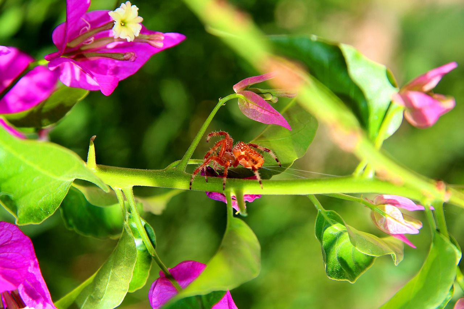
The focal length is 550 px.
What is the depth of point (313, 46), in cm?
13.8
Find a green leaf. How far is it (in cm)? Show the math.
Pixel: (345, 76)
Opposite edges: (273, 36), (400, 119)
Apparent span = √((400 − 273)² + (119 − 36)²) = 152 px
Real span ≈ 3.9 cm
Distance from the camera = focal length × real span / apparent span = 550 × 3.9 / 152 = 14.1 cm
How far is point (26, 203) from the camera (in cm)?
13.5
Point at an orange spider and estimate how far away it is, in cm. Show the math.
Pixel: (233, 157)
Opposite edges: (204, 157), (275, 156)
Apparent span = √((275 − 204)² + (157 − 156)²) = 71 px
Real span ≈ 2.1 cm
Distance from the camera = focal length × real span / apparent span = 550 × 2.1 / 71 = 16.3 cm
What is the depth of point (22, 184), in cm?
13.1
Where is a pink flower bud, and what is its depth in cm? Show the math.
Pixel: (424, 98)
Opposite edges: (409, 121), (450, 62)
Apparent span = √((450 − 409)² + (121 − 62)²) = 72 px
Real span ≈ 1.7 cm
Distance from the camera = focal length × real span / apparent span = 550 × 1.7 / 72 = 13.0 cm
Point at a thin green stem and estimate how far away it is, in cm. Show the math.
Pixel: (145, 236)
Opposite edges: (123, 188), (177, 290)
Apparent span = √((177 − 123)² + (290 − 188)²) = 115 px
Real span ≈ 3.0 cm
Distance from the camera = focal length × real span / apparent span = 550 × 3.0 / 115 = 14.3 cm
